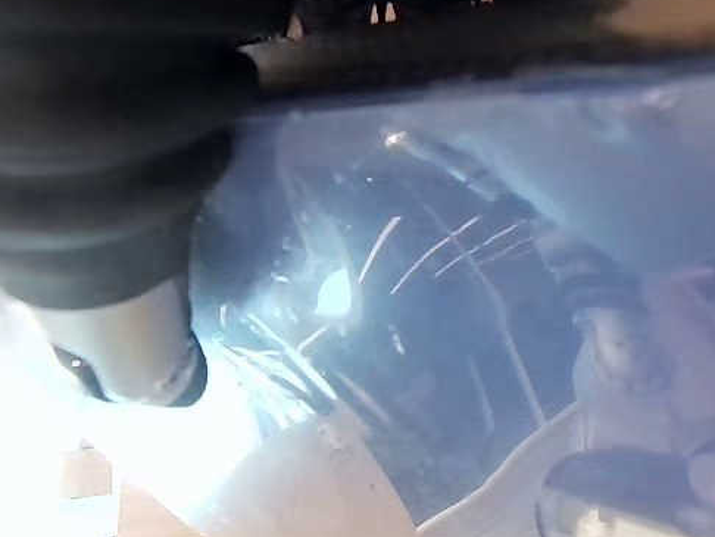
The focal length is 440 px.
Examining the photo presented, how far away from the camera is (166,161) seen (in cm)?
6.0

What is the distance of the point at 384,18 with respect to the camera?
7.5 centimetres

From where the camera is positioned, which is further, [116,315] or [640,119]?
[116,315]

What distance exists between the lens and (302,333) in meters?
0.082

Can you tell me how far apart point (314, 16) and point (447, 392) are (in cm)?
7.0

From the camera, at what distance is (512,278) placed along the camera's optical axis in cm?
7.4

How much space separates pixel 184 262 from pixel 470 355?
54mm

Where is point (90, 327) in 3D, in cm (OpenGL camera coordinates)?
(-4.5, -1.0, -7.6)

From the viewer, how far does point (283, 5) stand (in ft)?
0.193

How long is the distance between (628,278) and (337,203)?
47 millimetres

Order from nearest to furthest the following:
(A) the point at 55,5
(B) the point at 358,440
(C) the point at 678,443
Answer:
(A) the point at 55,5 → (C) the point at 678,443 → (B) the point at 358,440

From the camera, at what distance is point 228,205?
72 millimetres

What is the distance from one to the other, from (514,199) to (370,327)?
0.035 metres

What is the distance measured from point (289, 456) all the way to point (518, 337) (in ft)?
0.237

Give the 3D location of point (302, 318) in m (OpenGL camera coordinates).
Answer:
(-0.010, -0.009, -0.081)

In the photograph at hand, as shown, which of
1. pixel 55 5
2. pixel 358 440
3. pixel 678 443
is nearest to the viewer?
pixel 55 5

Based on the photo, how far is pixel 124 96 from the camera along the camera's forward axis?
52 mm

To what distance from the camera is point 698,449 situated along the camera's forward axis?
6.7cm

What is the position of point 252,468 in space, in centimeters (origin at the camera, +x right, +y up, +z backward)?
(-3.0, -5.8, -13.1)

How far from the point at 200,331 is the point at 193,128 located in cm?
4.6

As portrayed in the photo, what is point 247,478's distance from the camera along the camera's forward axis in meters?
0.137

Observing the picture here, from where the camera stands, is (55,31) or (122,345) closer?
(55,31)

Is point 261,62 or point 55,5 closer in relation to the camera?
point 55,5
